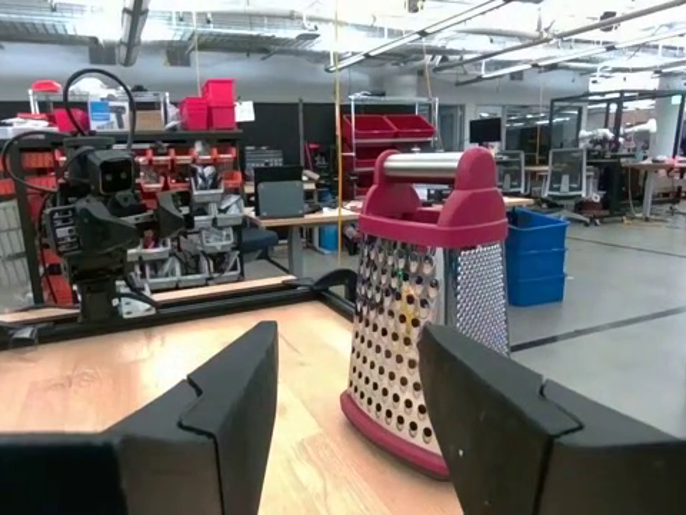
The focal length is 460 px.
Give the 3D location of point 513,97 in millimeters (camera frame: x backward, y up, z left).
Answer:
(-5869, 1964, -2085)

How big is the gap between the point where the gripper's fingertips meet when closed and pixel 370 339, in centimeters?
30.4

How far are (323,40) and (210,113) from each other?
3.339 m

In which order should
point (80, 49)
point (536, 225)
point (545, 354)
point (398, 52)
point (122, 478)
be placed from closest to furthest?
point (122, 478)
point (545, 354)
point (536, 225)
point (80, 49)
point (398, 52)

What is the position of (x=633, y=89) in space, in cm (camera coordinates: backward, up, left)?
(-589.5, 204.2, -351.4)

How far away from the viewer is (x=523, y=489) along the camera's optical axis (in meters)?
0.066

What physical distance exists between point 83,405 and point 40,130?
219.0 centimetres

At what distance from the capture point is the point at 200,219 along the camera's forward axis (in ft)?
7.218

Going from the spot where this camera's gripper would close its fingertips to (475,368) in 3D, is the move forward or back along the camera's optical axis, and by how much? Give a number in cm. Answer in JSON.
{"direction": "back", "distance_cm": 2.9}

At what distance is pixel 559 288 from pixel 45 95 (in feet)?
13.212

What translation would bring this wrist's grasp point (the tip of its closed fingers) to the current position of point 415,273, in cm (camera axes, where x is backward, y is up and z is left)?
(-25.2, 0.6, -5.4)

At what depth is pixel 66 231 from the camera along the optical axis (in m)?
0.502

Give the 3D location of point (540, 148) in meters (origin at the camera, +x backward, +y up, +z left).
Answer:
(-5.728, 1.309, -2.349)

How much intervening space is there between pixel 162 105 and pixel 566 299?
9.632ft

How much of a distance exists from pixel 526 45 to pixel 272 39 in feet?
9.679

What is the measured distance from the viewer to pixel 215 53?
5.136 meters

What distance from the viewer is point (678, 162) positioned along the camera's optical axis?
18.497ft

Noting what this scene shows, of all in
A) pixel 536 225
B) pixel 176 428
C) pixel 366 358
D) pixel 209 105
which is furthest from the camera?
pixel 536 225

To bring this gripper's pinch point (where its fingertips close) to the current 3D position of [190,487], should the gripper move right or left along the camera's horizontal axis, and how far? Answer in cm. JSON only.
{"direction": "left", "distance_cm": 1.7}

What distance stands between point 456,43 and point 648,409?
4.671m

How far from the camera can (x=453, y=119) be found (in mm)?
5704

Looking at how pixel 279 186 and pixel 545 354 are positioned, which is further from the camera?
pixel 545 354

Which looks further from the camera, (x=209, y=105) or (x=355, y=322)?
(x=209, y=105)

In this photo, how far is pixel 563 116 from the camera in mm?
5759

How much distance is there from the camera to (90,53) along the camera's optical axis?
4.790 m

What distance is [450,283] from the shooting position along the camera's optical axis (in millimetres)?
345

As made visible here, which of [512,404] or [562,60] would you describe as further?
[562,60]
